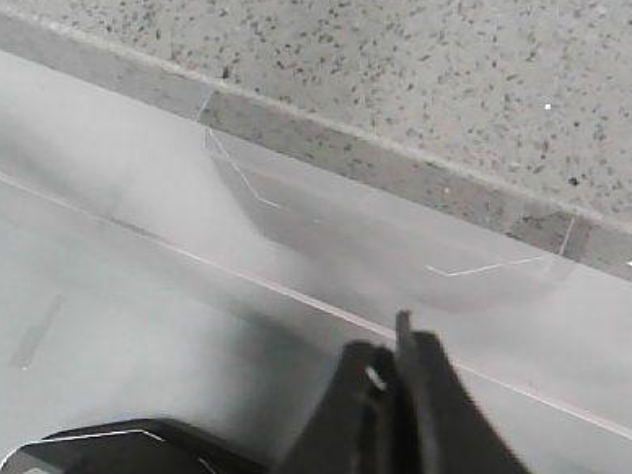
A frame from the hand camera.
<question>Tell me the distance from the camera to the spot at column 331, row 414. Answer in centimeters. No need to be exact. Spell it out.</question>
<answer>nine centimetres</answer>
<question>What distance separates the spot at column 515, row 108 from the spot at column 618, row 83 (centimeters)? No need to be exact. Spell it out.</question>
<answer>three centimetres</answer>
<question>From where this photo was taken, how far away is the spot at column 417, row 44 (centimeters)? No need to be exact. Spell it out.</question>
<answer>twenty-five centimetres</answer>
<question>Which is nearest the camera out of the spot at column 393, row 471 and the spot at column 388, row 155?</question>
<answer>the spot at column 393, row 471</answer>
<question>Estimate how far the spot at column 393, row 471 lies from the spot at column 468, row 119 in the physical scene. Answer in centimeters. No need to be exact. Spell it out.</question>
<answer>sixteen centimetres</answer>
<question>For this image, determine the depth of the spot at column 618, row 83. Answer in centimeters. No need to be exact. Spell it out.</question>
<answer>twenty-three centimetres</answer>
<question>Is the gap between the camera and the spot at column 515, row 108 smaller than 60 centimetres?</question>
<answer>yes</answer>
